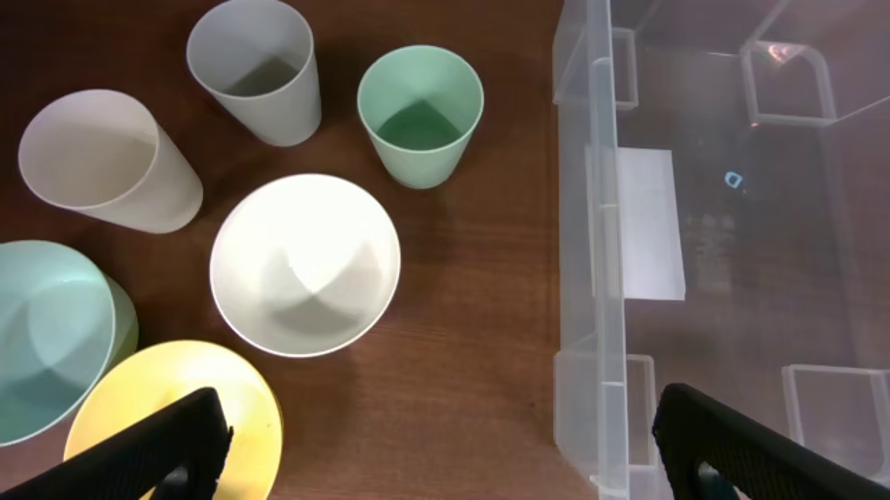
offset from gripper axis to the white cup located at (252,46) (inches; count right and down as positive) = -5.5, -2.5
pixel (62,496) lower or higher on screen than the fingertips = lower
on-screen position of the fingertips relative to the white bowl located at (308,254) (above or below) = below
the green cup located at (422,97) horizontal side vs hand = left
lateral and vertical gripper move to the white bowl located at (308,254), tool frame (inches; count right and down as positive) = -4.0, 3.0
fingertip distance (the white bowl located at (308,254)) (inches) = 10.2
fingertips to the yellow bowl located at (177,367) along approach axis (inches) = 6.0
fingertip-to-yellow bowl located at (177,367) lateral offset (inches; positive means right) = -6.7
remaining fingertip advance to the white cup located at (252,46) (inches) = 11.1
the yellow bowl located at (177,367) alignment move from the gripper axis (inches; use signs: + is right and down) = -6.7, 4.7
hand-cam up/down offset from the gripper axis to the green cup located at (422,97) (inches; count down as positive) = -1.1
